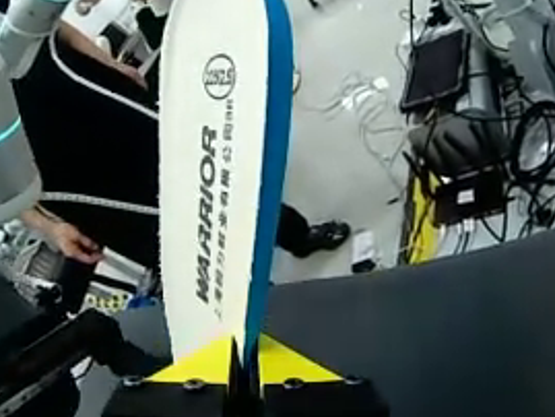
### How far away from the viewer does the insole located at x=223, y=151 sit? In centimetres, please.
Approximately 11.0 cm.

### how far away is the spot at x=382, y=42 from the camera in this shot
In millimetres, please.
Approximately 2038 mm.

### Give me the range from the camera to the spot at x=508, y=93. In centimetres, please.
Approximately 106.5 cm.

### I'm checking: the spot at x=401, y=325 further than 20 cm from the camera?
Yes.

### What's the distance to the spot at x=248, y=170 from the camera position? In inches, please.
Approximately 4.0 in.

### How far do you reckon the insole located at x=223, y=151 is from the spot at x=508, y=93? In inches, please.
Approximately 47.2 in.

